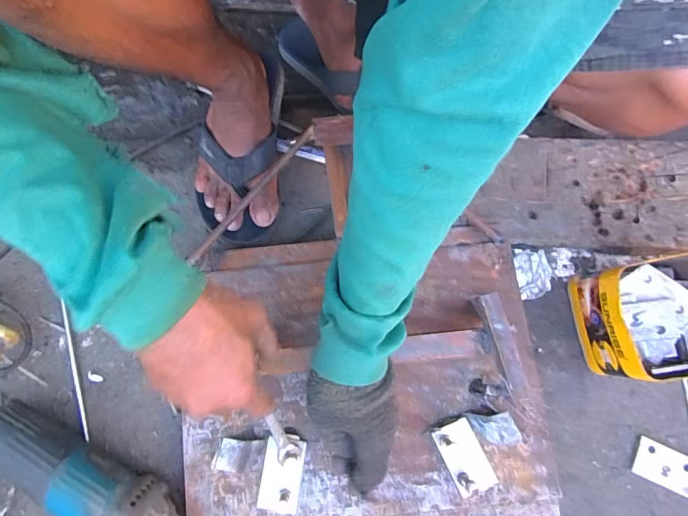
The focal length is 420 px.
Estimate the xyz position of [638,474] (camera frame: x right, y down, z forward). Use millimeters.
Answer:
(317, 234, 480)

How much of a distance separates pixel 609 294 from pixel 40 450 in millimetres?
580

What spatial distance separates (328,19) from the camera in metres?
0.470

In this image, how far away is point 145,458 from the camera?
451 mm

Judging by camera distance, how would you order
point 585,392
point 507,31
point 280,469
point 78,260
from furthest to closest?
1. point 585,392
2. point 280,469
3. point 78,260
4. point 507,31

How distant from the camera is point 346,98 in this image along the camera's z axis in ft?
1.756

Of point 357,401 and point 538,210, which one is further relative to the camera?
point 538,210

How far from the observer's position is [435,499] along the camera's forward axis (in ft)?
1.426

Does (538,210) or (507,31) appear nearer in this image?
(507,31)

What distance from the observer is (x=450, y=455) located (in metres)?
0.440

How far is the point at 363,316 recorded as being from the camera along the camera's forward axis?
33.1cm

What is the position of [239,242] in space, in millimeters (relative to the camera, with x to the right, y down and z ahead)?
(-124, -18, 484)

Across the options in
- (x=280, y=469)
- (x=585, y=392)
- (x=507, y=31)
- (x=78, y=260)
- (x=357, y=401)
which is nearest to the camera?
(x=507, y=31)

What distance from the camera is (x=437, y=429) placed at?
441 mm

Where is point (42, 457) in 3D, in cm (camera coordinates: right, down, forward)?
(-29.4, 19.4, 39.2)

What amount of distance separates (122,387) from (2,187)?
311 millimetres

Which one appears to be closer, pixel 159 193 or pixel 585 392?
pixel 159 193

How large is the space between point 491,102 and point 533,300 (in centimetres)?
33.5

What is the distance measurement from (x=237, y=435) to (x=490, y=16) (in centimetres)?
42.1

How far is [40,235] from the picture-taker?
0.777 ft

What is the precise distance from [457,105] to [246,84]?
0.293 meters

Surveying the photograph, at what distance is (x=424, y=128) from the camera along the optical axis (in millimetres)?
245

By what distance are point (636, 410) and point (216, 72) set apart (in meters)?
0.574
